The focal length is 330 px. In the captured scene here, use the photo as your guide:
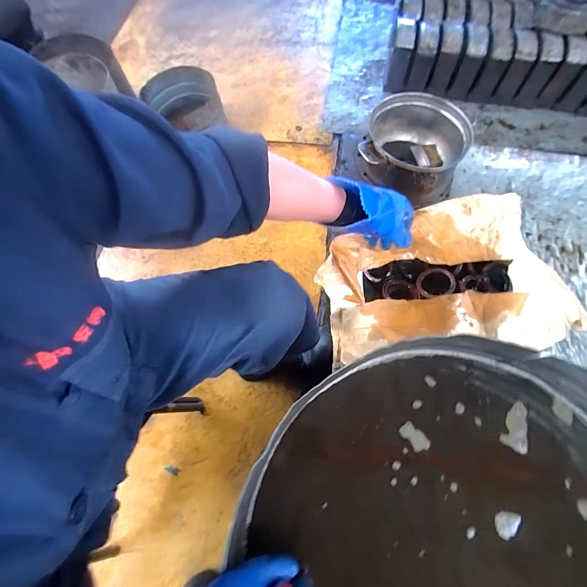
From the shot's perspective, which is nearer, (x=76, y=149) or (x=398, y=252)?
(x=76, y=149)

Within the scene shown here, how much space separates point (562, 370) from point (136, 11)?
6.454 ft

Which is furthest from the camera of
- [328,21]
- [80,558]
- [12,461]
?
[328,21]

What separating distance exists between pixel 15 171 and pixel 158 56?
1600 millimetres

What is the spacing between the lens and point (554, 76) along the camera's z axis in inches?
38.54

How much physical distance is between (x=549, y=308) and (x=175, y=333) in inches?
31.51

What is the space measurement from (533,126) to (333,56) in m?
0.744

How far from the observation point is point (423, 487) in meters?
0.460

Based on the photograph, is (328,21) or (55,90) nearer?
(55,90)

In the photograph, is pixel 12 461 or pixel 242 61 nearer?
pixel 12 461

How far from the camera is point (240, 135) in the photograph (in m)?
0.337

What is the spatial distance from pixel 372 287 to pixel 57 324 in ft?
2.217

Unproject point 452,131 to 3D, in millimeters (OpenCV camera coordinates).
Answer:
(367, -375, 740)

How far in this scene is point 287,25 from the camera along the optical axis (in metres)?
1.343

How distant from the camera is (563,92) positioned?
1.017 metres

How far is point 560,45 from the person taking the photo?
0.938 m

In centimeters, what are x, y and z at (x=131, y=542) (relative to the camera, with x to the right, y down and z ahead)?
(-34.2, 52.8, 71.7)

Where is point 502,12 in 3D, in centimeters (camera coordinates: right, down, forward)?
(66.9, -89.8, 101.5)

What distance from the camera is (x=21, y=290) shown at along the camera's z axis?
0.208 meters

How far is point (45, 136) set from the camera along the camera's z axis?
191mm

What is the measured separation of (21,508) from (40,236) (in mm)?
181

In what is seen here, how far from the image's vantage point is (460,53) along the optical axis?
3.188ft

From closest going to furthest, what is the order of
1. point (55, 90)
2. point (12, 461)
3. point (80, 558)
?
1. point (55, 90)
2. point (12, 461)
3. point (80, 558)
